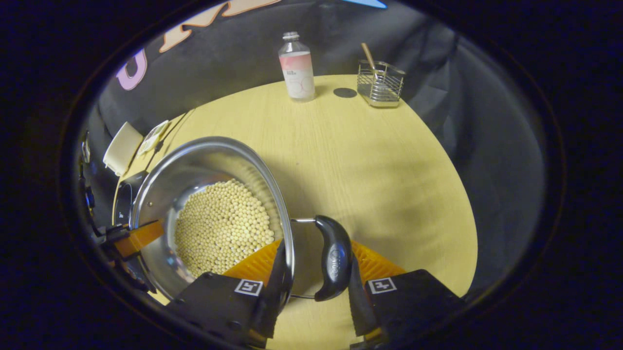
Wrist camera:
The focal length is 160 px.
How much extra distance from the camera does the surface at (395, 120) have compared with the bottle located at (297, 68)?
0.040m
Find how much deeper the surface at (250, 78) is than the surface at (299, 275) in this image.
0.206m
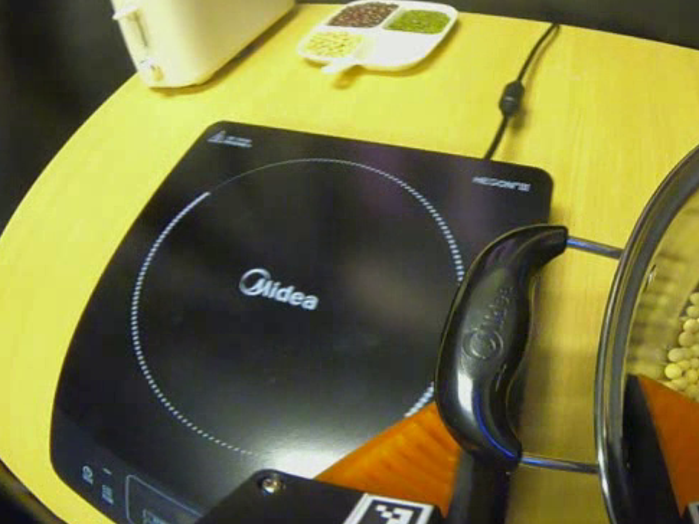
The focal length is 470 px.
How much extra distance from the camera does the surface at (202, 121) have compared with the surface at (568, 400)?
0.209m
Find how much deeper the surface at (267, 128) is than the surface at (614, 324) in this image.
0.210m
